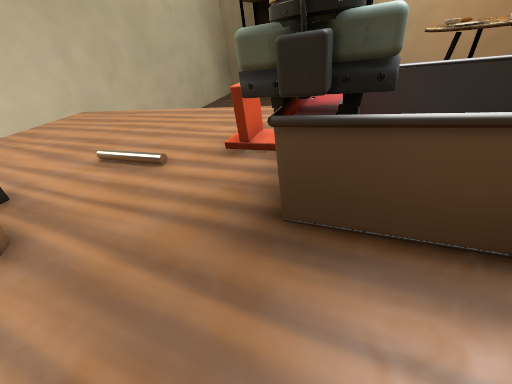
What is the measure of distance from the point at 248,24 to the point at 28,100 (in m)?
3.68

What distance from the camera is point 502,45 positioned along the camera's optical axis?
3319mm

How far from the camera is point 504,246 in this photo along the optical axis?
0.15 metres

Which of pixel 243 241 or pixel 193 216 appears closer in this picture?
pixel 243 241

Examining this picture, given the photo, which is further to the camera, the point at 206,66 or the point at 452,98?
the point at 206,66

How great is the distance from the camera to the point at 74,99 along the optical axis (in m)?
2.44

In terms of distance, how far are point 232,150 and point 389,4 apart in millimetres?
264

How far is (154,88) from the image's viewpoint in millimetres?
3311

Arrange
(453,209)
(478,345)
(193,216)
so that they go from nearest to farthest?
1. (478,345)
2. (453,209)
3. (193,216)

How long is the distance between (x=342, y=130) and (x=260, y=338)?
13.3 centimetres

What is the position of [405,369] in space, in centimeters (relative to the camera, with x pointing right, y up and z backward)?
(7.1, -8.4, -11.5)

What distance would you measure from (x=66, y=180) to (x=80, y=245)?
189mm

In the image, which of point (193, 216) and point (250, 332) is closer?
point (250, 332)

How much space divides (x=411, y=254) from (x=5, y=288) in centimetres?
31.0

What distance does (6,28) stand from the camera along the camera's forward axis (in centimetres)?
194.0

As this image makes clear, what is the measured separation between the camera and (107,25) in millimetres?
2652

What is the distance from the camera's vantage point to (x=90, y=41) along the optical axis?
251.4 centimetres

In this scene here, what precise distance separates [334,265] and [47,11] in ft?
10.56

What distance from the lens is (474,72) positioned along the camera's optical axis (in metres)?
0.25

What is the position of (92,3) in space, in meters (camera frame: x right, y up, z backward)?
(-1.673, 1.929, -2.492)

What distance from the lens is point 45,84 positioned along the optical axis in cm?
220.9

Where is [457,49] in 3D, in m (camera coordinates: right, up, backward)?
(2.906, 2.055, -3.513)

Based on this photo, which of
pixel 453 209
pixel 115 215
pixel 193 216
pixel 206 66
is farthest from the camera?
pixel 206 66
